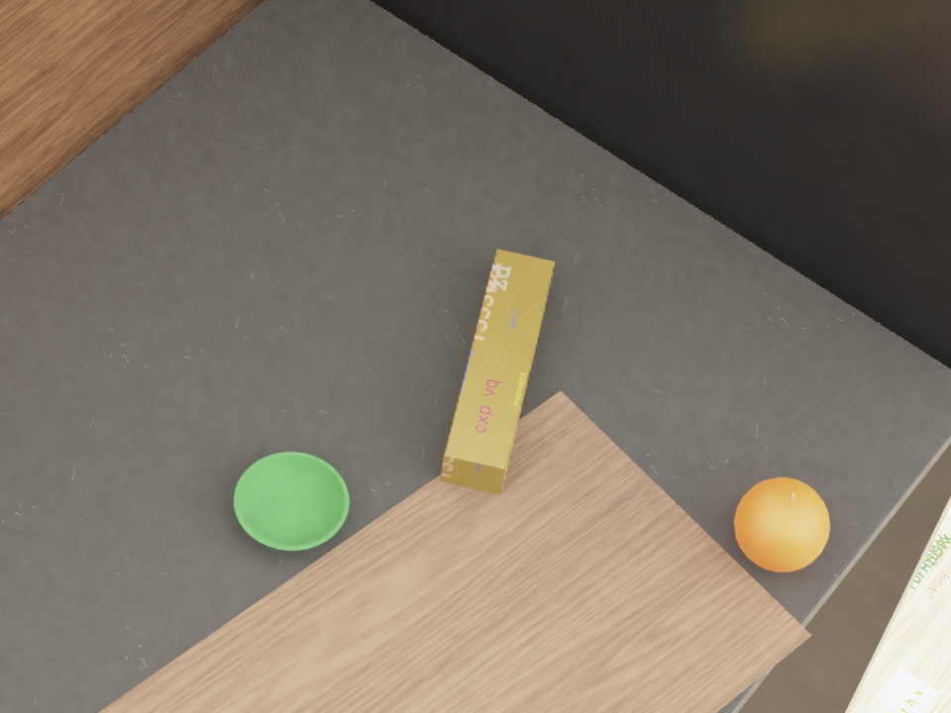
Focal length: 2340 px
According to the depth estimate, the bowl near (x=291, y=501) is 5.4 ft from the camera.
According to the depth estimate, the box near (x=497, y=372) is 5.6 ft from the camera.
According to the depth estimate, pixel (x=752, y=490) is 5.4 ft from the camera.
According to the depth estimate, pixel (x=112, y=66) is 5.9 ft from the camera.
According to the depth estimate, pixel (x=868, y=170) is 5.6 ft from the camera.
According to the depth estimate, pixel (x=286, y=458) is 5.5 ft from the camera.
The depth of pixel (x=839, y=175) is 5.7 ft.
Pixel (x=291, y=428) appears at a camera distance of 5.6 ft.
